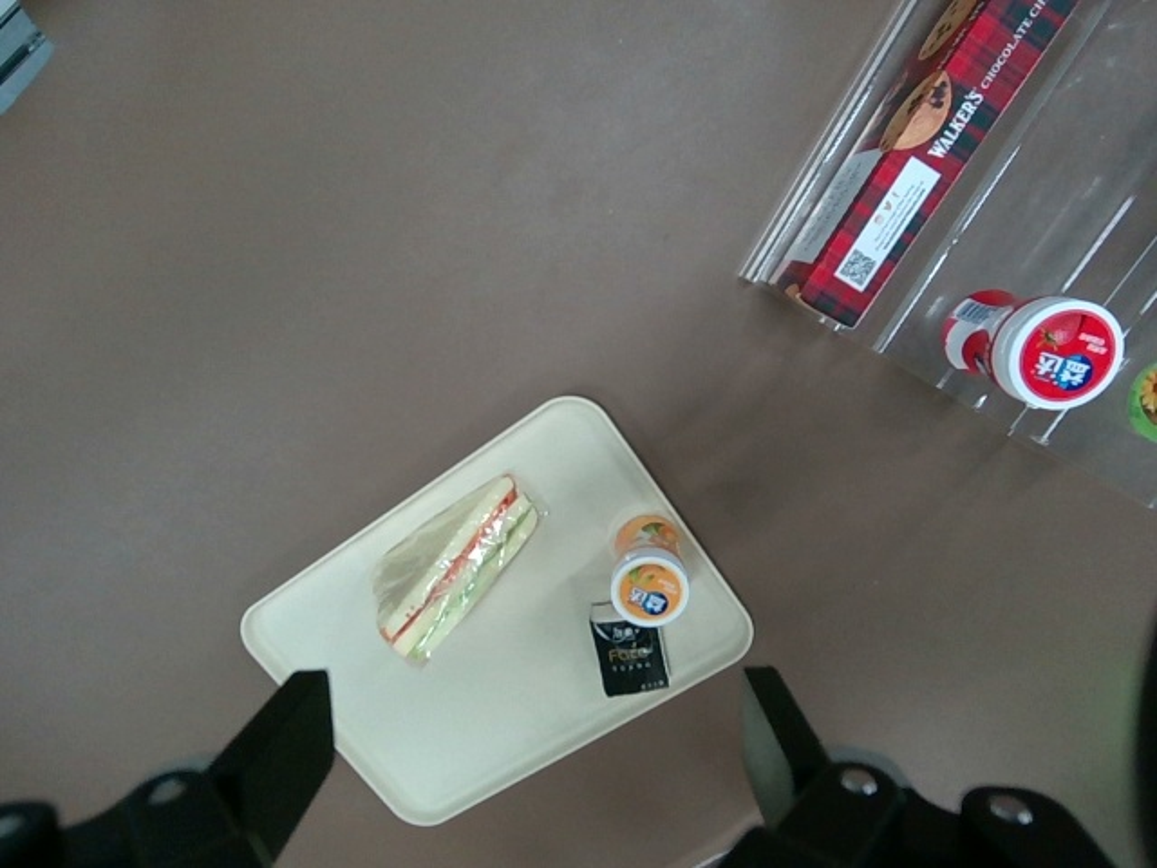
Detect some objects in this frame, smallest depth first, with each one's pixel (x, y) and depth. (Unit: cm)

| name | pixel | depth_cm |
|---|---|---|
| red and white bottle | [1053, 353] | 38.1 |
| red plaid cookie box | [978, 55] | 41.1 |
| orange and white bottle | [649, 579] | 48.3 |
| clear plastic tray | [1060, 196] | 49.2 |
| wrapped sandwich | [429, 581] | 55.4 |
| white tray | [514, 691] | 60.1 |

